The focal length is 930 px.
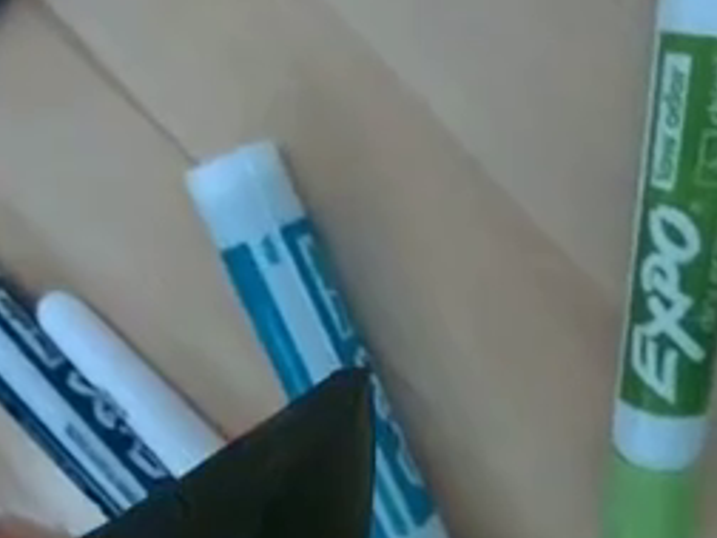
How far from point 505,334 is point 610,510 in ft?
0.125

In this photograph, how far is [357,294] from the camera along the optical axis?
18.7 centimetres

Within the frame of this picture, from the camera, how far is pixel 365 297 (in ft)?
0.612

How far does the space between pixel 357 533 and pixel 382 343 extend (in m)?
0.092

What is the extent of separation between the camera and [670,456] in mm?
155

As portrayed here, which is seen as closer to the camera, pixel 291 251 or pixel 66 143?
pixel 291 251

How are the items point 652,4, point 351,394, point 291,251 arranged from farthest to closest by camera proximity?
point 291,251 → point 652,4 → point 351,394

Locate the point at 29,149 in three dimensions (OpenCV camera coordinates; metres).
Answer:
(-0.070, -0.026, 0.210)

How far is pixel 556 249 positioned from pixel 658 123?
34 mm

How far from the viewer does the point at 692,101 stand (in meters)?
0.138

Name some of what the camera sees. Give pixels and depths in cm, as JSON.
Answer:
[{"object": "green marker", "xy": [675, 291], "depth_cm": 14.6}]

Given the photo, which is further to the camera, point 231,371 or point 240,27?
point 231,371

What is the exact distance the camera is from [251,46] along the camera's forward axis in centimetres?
18.3

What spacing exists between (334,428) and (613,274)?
0.300 ft

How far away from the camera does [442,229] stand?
0.579 feet

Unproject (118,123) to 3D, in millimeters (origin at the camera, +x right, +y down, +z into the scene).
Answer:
(-49, -30, 199)

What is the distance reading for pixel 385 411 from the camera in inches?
7.24

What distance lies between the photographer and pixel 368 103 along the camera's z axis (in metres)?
0.176
